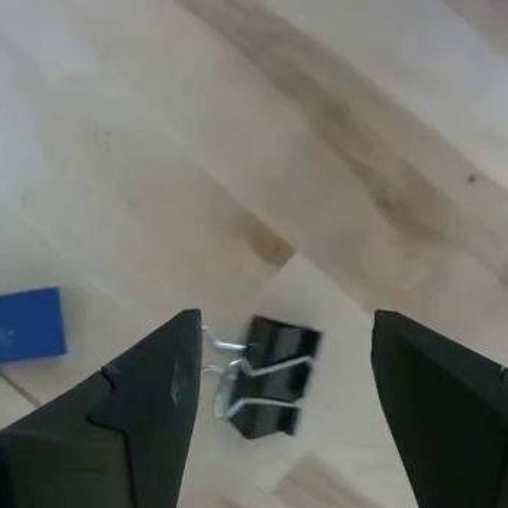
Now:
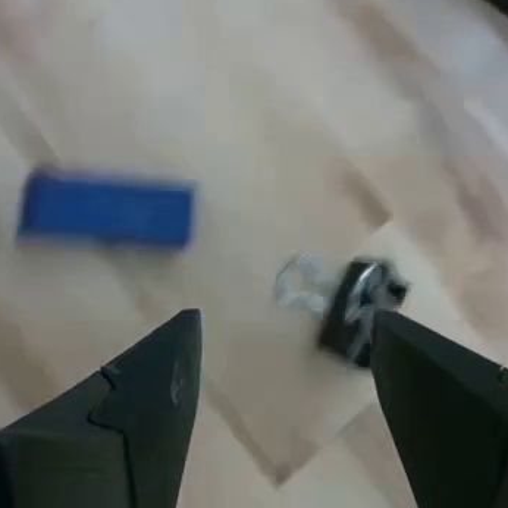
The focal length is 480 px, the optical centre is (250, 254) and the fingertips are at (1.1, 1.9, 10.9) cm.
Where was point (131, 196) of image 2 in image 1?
out of view
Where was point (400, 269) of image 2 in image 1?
[311, 310]
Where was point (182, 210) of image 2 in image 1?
[52, 309]
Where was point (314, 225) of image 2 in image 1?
[205, 285]
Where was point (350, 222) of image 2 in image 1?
[245, 269]
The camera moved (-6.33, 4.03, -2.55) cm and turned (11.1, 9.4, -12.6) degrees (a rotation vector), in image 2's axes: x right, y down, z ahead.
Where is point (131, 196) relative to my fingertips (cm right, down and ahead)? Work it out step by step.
In image 1: out of view, so can't triangulate
Depth ≈ 14.3 cm
Right of the camera = (x - centre x) · depth / focal length = (131 - 250) · 14.3 / 480 = -3.5 cm
Down from the camera = (y - centre y) · depth / focal length = (196 - 254) · 14.3 / 480 = -1.7 cm
Offset = (right, down, depth) - fingertips = (-3.5, -1.7, 14.3) - (1.1, 1.9, 10.9) = (-4.6, -3.6, 3.4) cm
Would the fingertips close on that exact spot? no
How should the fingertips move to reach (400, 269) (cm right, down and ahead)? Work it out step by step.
In image 1: (311, 310)
Lens distortion: small
Corrected for the turn = (311, 310) rotated by (-11.1, -9.4, 12.6) degrees = (209, 410)
Disparity in x = 209 - 400 = -191 px
Pixels from centre = 209 - 250 = -41 px
Depth = (focal length · move right - pixels from centre · move ahead) / disparity = (480 · (-6.33) - (-41) · (-2.55)) / (-191) = (-3038.4 - 104.55) / (-191) = -3142.95 / (-191) = 16.5 cm
Right of the camera = (x - centre x) · depth / focal length = (400 - 250) · 16.5 / 480 = 5.2 cm
Down from the camera = (y - centre y) · depth / focal length = (269 - 254) · 16.5 / 480 = 0.5 cm
Offset = (right, down, depth) - fingertips = (5.2, 0.5, 16.5) - (1.1, 1.9, 10.9) = (4.1, -1.4, 5.6) cm
Would the fingertips close on that exact spot? no
